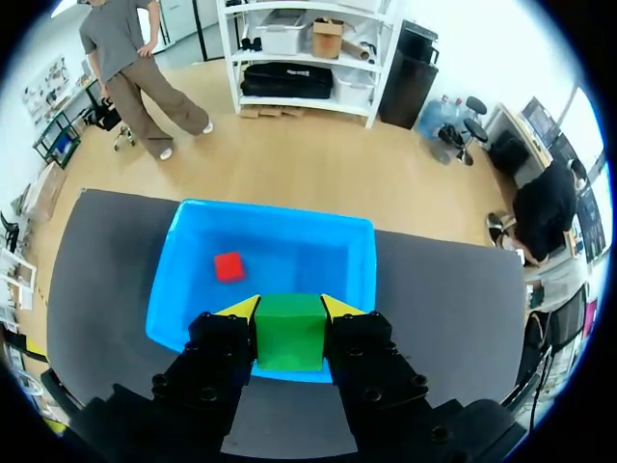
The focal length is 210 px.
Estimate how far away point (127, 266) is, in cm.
25.0
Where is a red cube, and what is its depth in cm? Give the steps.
Location: (228, 267)
Endpoints: (226, 252), (232, 282)
Size in pixels = √((232 - 226)² + (282 - 252)²) = 31 px
Actual size ≈ 3.5 cm
Depth = focal length · actual size / size in pixels = 210 · 3.5 / 31 = 23.7 cm
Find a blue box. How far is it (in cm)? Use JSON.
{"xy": [194, 251], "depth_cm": 24.5}
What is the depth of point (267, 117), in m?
1.479
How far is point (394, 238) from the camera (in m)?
0.280
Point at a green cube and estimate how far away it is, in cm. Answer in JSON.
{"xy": [287, 331], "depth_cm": 8.5}
